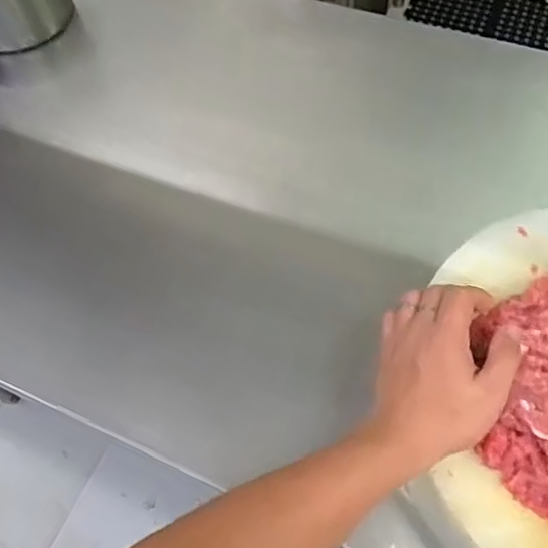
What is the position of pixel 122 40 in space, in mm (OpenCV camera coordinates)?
(-284, -436, 1056)

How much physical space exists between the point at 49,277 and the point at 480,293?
822 mm

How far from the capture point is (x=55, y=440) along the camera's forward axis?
1495mm

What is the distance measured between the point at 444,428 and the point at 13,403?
130.8 centimetres

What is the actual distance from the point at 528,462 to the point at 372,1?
1.707 meters

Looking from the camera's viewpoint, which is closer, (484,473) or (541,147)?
(484,473)

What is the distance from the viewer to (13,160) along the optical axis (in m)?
0.916

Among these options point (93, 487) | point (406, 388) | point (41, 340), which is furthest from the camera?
point (93, 487)

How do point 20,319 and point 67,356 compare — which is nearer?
point 20,319

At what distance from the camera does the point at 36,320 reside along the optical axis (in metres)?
1.083

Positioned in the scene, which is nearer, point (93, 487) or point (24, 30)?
point (24, 30)

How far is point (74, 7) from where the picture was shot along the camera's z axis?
3.062 ft

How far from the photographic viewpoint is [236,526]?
0.361 meters

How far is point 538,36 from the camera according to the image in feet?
7.253

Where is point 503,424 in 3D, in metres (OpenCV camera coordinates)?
(0.170, 0.111, 0.451)

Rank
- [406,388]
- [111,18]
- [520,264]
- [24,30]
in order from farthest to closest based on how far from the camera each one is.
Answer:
1. [111,18]
2. [24,30]
3. [520,264]
4. [406,388]

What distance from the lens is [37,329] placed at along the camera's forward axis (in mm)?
1094

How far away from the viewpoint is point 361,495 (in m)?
0.402

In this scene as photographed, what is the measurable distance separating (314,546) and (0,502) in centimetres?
141.5

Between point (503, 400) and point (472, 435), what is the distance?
0.110 feet

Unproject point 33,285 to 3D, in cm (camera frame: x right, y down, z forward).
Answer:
(-43.4, 1.9, 104.8)

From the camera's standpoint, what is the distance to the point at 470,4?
2267 mm

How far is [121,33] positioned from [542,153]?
751 mm
